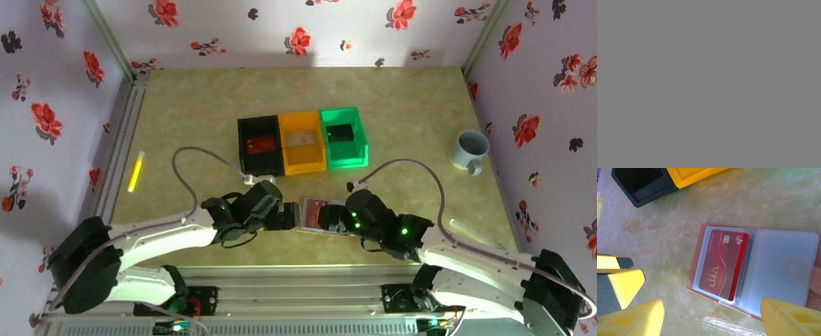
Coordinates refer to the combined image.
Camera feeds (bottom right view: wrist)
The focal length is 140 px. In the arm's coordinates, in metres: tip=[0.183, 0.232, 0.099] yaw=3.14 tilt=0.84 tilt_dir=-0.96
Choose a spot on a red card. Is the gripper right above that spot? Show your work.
Red card: at (724, 262)
Where the gripper would land: (747, 295)
Error right in the picture ≈ -0.027 m
Error up in the picture ≈ 0.040 m
Picture right, in the arm's axes = (cos(yaw), sin(yaw)) = (cos(3.14), sin(3.14)) = (-1.000, 0.002)
Picture up, in the arm's axes = (-sin(yaw), cos(yaw)) = (-0.002, -1.000)
Move = error right * picture right + error up * picture up = -0.027 * (-1.000, 0.002) + 0.040 * (-0.002, -1.000) = (0.027, -0.040) m
Target = tip + move = (0.183, 0.232) + (0.027, -0.040) = (0.210, 0.192) m
Length of the move = sqrt(0.027^2 + (-0.040)^2) = 0.048 m
Lined up (within 0.02 m)? 0.048 >= 0.02, so no
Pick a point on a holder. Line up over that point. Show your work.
Holder: at (779, 266)
Where the gripper would land: (747, 295)
Error right in the picture ≈ 0.036 m
Error up in the picture ≈ 0.030 m
Picture right, in the arm's axes = (cos(yaw), sin(yaw)) = (cos(3.14), sin(3.14)) = (-1.000, 0.002)
Picture up, in the arm's axes = (-sin(yaw), cos(yaw)) = (-0.002, -1.000)
Move = error right * picture right + error up * picture up = 0.036 * (-1.000, 0.002) + 0.030 * (-0.002, -1.000) = (-0.036, -0.030) m
Target = tip + move = (0.183, 0.232) + (-0.036, -0.030) = (0.147, 0.202) m
Length of the move = sqrt((-0.036)^2 + (-0.030)^2) = 0.047 m
Lined up to begin with (within 0.02 m)? 0.047 >= 0.02, so no
